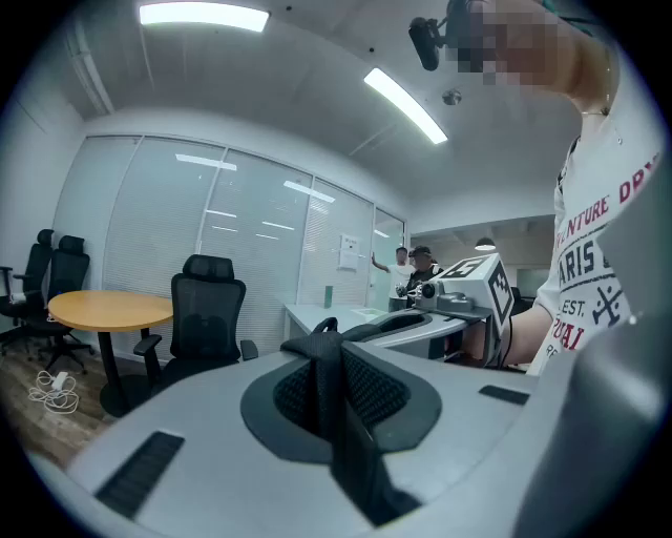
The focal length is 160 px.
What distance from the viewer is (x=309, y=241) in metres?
1.796

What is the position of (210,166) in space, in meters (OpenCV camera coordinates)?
(-1.273, -1.019, 1.203)

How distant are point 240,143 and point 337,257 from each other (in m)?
1.780

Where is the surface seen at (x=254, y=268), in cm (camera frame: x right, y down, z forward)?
(-80.9, 2.0, 148.3)

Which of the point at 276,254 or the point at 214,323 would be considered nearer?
the point at 214,323

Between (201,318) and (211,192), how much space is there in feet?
3.902

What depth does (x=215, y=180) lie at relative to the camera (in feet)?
4.092

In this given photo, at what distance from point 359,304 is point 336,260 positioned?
72.9cm

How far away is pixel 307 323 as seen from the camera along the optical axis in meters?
1.104

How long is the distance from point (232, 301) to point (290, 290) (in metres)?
0.742

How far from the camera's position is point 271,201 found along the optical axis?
1566 millimetres

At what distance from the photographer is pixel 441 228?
2.441m

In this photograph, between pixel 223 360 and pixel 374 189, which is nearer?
pixel 223 360

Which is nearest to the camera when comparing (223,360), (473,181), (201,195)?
(223,360)

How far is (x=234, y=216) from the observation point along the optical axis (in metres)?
1.372

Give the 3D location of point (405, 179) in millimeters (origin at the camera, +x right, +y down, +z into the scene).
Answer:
(1434, -1789, 2848)

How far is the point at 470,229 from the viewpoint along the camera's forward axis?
84.14 inches

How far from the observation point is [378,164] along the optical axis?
2.461 m

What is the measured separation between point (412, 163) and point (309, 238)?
234.7 cm

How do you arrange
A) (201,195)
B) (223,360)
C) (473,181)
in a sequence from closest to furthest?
(223,360)
(201,195)
(473,181)

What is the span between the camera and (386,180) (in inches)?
100.89

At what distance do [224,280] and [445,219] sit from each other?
317.6cm

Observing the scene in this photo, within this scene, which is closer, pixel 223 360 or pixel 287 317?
pixel 223 360
